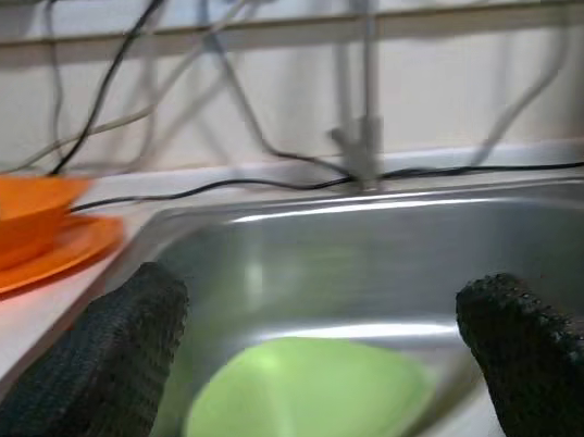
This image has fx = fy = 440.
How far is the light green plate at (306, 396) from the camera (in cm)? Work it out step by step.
Physical size ≈ 23.8 cm
Edge pixels: (198, 396), (431, 396)
Apparent size = 431 − 198 = 233 px
Distance = focal length × physical size ÷ apparent size = 440 × 23.8 ÷ 233 = 44.9 cm
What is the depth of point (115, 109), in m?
0.556
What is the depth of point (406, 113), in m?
0.567
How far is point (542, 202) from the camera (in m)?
0.481
